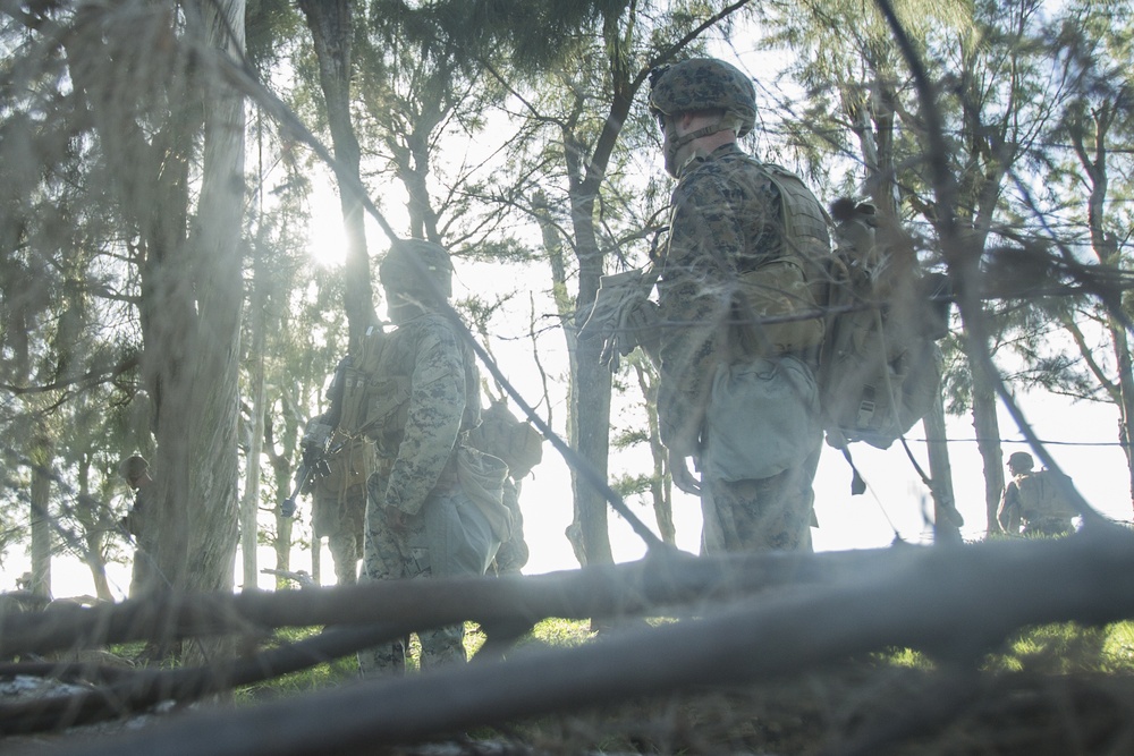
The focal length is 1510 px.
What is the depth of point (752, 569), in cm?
251.2
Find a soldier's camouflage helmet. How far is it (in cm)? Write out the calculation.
Position in the image: (704, 91)
Edges: (650, 81), (755, 101)
Apparent span = sqrt((755 - 650)^2 + (101 - 81)^2) = 107 px
Physical span: about 29.3 cm
Depth = focal length * physical span / apparent span = 1510 * 29.3 / 107 = 413.5 cm
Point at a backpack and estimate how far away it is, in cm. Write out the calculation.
Position in the image: (877, 337)
Edges: (870, 205), (879, 448)
Apparent span = sqrt((879 - 870)^2 + (448 - 205)^2) = 243 px
Physical span: about 58.0 cm
Depth = focal length * physical span / apparent span = 1510 * 58.0 / 243 = 360.4 cm
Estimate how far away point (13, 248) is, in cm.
292.6
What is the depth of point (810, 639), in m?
2.193
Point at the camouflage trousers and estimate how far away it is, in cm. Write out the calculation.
Position in the image: (422, 559)
Edges: (395, 674), (447, 491)
Apparent span = sqrt((447 - 395)^2 + (674 - 491)^2) = 190 px
Physical span: about 57.8 cm
Depth = focal length * physical span / apparent span = 1510 * 57.8 / 190 = 459.4 cm
